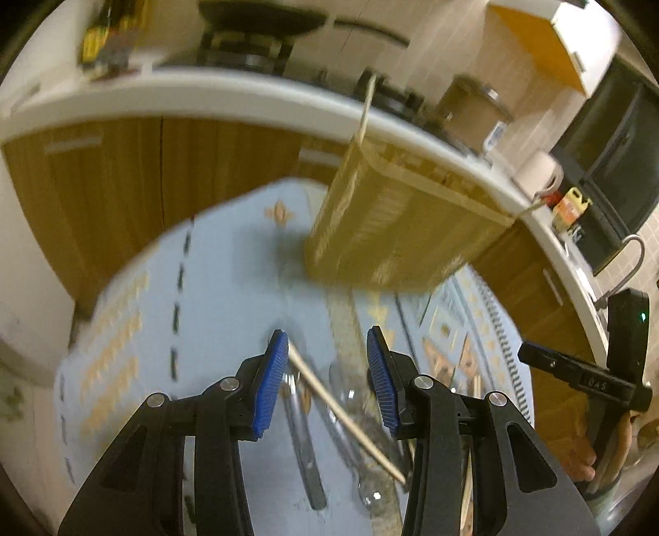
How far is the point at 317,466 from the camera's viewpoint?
0.156 m

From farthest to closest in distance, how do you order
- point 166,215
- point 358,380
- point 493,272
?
point 493,272 > point 166,215 > point 358,380

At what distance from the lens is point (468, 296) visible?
348mm

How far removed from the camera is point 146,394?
0.139 metres

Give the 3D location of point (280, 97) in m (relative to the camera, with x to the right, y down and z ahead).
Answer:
(-0.065, -0.237, 0.278)

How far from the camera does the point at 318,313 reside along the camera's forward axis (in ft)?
0.786

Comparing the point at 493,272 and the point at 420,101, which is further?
the point at 493,272

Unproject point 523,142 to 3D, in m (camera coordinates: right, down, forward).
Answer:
(0.989, -0.663, 0.878)

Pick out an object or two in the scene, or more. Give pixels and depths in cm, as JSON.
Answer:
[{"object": "patterned floor mat", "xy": [165, 289], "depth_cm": 19.2}, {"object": "pale chopstick", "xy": [342, 415], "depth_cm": 18.3}]

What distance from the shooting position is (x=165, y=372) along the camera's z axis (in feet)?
0.512

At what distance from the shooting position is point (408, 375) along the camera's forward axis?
0.082 metres

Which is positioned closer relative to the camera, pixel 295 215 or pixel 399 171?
pixel 399 171

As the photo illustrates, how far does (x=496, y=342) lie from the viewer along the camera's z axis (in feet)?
1.040

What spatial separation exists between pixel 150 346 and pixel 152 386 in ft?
0.108

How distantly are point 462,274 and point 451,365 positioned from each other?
0.565ft

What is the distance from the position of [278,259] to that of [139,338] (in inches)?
6.16

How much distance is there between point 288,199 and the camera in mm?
318

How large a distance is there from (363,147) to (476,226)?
5.09 inches
